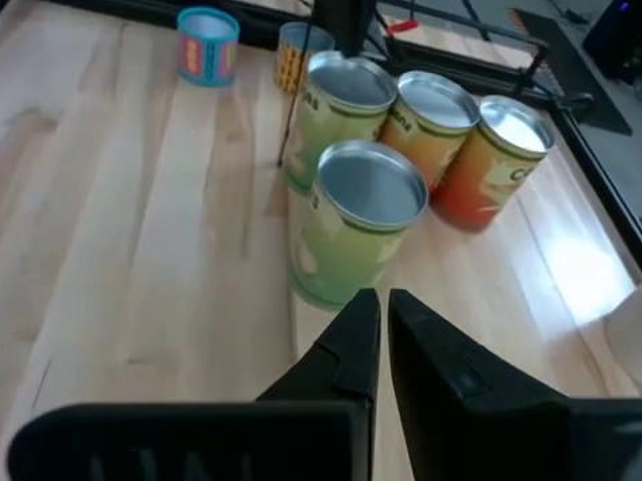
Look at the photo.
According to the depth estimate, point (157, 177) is 40.0 cm from the camera.
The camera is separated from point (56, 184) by 37.1 cm.
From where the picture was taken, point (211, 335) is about 32.3 cm away.
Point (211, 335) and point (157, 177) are 16.0 cm apart.
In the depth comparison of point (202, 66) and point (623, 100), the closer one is point (202, 66).
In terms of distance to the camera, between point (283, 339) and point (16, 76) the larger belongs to point (16, 76).
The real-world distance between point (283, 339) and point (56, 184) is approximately 22.5 cm.
